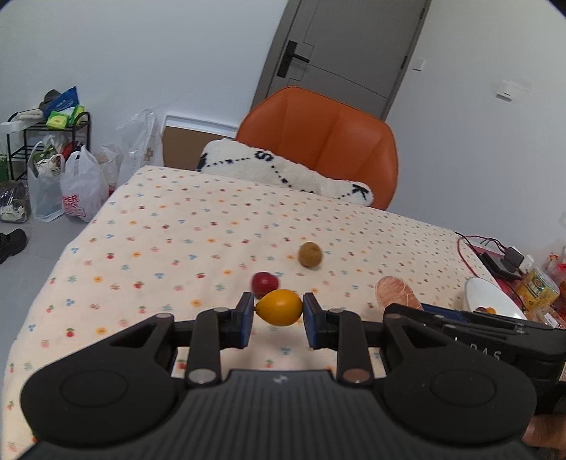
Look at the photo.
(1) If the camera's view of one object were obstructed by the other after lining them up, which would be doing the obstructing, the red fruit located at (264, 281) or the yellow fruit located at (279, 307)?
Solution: the yellow fruit
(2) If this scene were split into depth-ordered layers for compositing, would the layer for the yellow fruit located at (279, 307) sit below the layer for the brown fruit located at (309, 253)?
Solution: no
